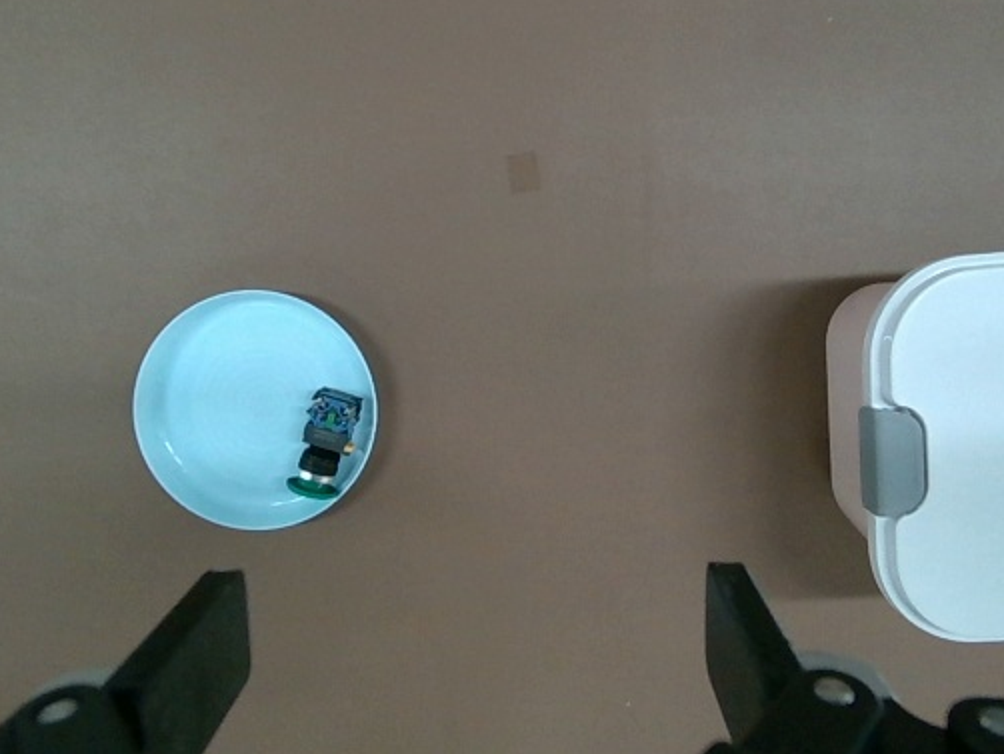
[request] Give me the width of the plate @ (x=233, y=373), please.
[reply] 18.4 centimeters
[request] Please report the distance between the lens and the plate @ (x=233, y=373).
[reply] I'd say 60.1 centimeters.
